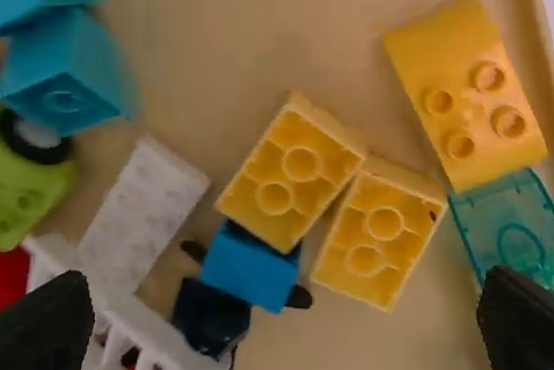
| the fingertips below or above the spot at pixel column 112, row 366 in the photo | above |
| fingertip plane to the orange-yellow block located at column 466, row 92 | 0.063 m |
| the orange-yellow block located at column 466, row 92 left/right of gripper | right |
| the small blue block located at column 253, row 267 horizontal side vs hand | left |
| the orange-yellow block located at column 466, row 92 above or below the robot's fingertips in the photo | above |
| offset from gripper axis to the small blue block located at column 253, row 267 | left: 0.012 m, down: 0.043 m |
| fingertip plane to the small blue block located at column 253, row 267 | 0.054 m |
